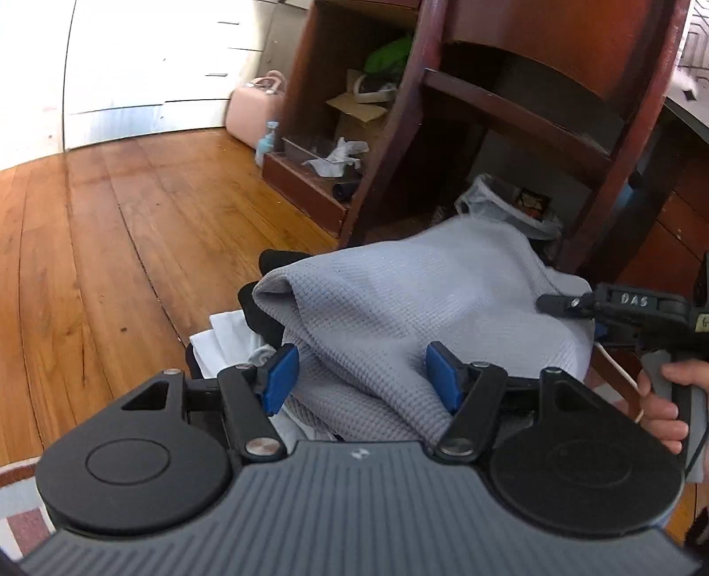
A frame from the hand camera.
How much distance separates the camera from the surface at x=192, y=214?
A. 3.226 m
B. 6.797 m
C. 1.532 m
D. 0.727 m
D
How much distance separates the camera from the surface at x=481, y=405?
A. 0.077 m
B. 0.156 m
A
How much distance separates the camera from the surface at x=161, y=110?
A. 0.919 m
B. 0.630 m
A
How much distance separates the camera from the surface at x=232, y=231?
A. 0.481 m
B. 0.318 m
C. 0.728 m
C
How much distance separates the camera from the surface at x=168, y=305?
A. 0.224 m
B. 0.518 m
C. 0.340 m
B
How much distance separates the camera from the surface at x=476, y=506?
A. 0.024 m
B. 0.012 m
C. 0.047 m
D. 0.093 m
C
